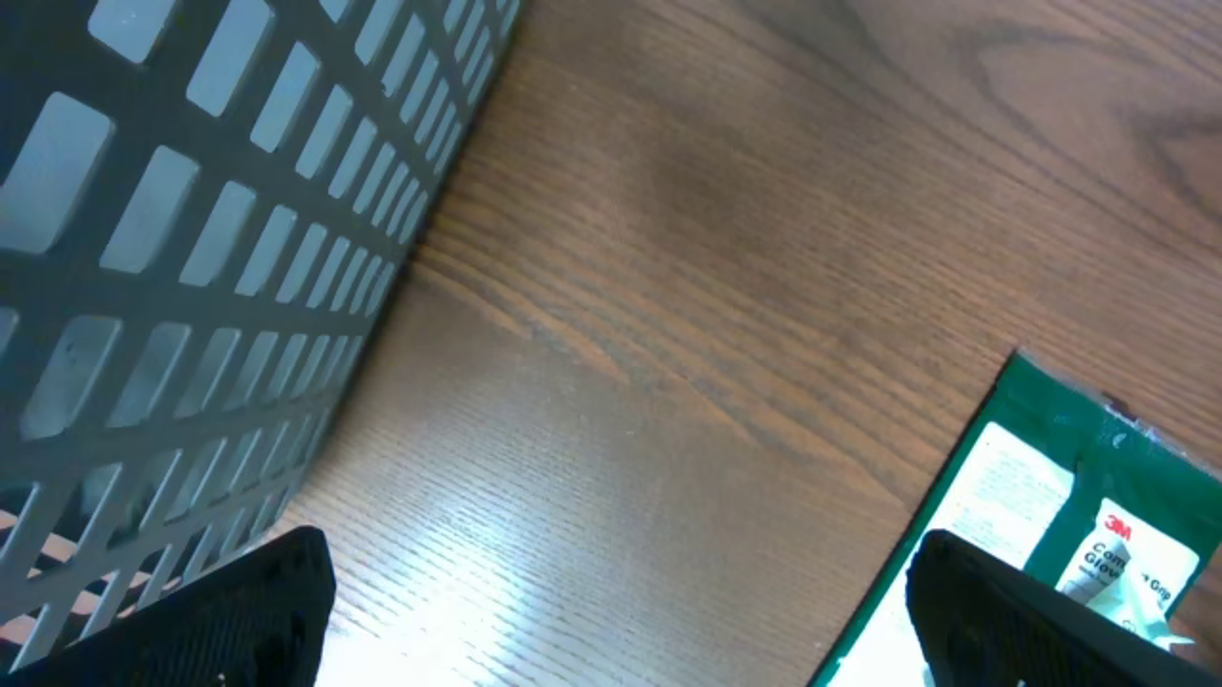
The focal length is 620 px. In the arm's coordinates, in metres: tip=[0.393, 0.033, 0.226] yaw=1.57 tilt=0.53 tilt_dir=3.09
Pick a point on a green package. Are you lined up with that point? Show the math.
Green package: pixel (1066, 489)
Going straight down, the gripper lands at: (597, 442)
Gap right in the picture ≈ 0.246 m
Gap up in the picture ≈ -0.022 m
Picture right, in the arm's axes = (cos(yaw), sin(yaw)) = (cos(1.57), sin(1.57)) = (0.001, 1.000)
Picture up, in the arm's axes = (-sin(yaw), cos(yaw)) = (-1.000, 0.001)
Move = gap right × picture right + gap up × picture up = 0.246 × (0.001, 1.000) + (-0.022) × (-1.000, 0.001) = (0.022, 0.246) m
New position = tip + move = (0.393, 0.033) + (0.022, 0.246) = (0.415, 0.279) m
Length of the move = √(0.022² + 0.246²) = 0.247 m
Lined up (within 0.02 m)? 0.247 ≥ 0.02, so no
